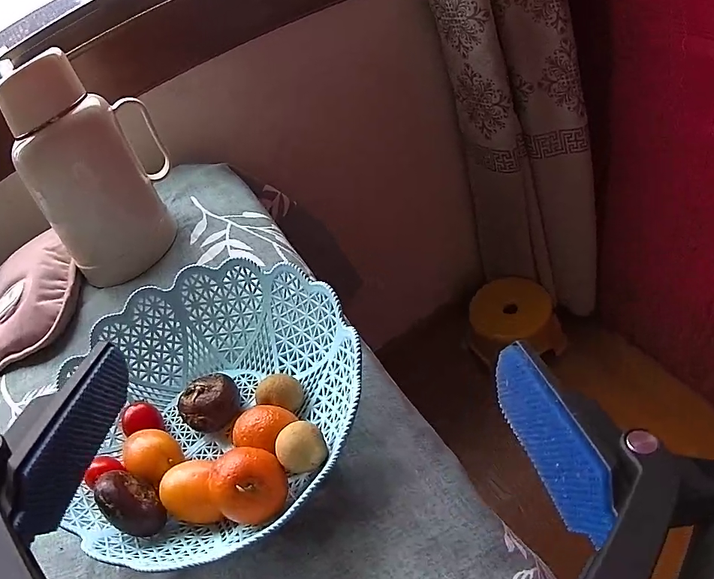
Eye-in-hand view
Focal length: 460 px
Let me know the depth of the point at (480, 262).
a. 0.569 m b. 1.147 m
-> b
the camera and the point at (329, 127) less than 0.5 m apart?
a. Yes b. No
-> b
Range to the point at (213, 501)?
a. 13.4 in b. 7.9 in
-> b
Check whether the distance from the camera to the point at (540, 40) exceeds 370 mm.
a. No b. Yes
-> b
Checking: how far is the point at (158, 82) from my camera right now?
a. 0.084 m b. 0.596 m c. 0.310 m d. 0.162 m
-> b
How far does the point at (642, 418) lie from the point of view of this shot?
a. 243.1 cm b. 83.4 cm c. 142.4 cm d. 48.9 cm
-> b
